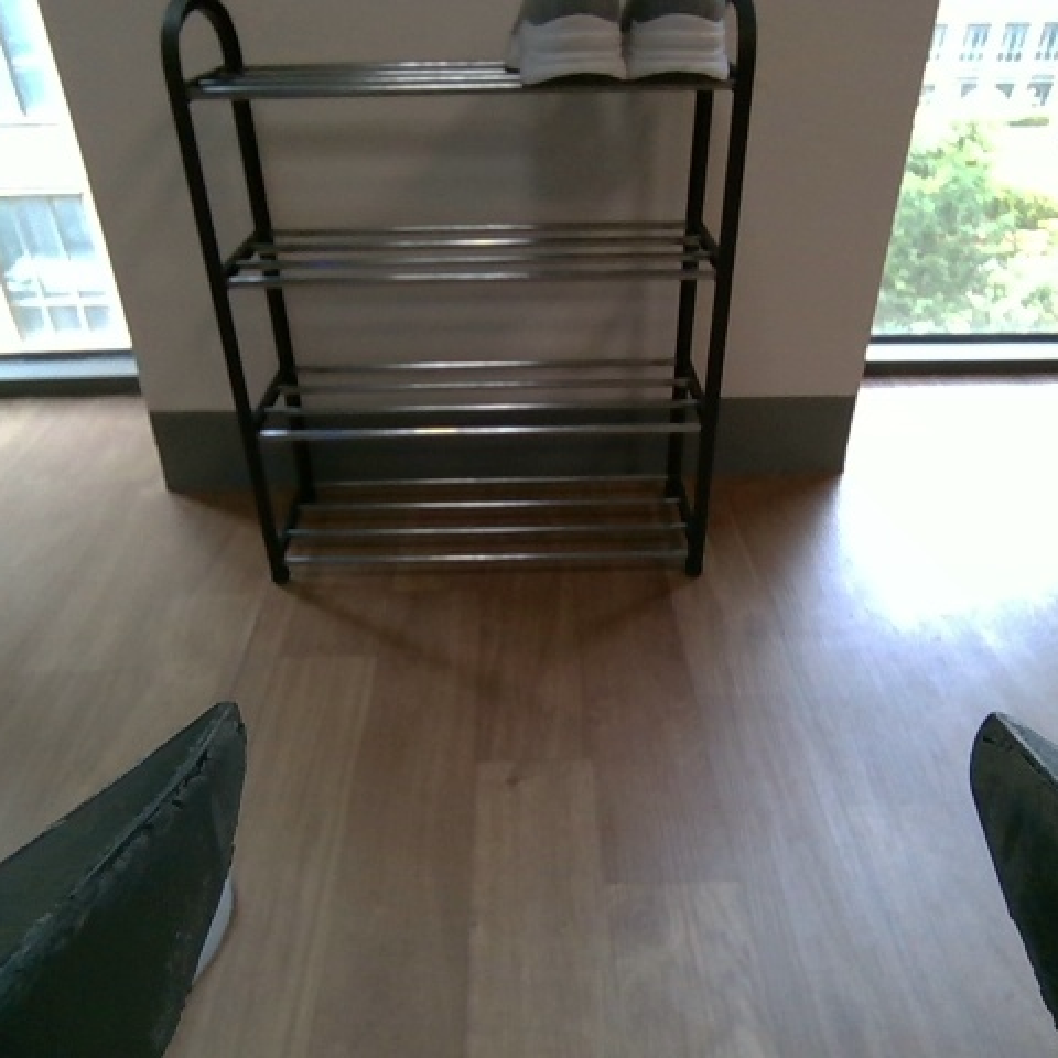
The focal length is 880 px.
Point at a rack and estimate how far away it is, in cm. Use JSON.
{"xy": [653, 386], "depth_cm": 105.9}
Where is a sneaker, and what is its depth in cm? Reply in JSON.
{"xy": [565, 38], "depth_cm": 67.1}
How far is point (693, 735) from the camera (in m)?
0.786
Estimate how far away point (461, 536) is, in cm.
104.8
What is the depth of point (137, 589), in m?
0.953
